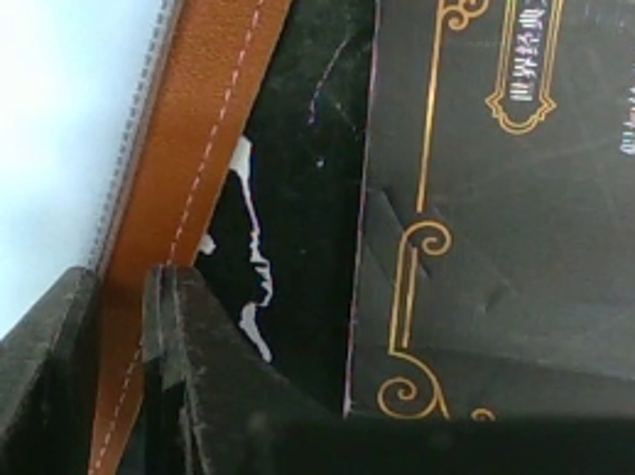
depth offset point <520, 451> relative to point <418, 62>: -3.7 inches
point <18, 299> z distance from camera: 6.0 inches
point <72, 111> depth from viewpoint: 5.5 inches
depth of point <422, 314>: 5.7 inches
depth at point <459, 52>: 5.1 inches
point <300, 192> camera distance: 5.8 inches
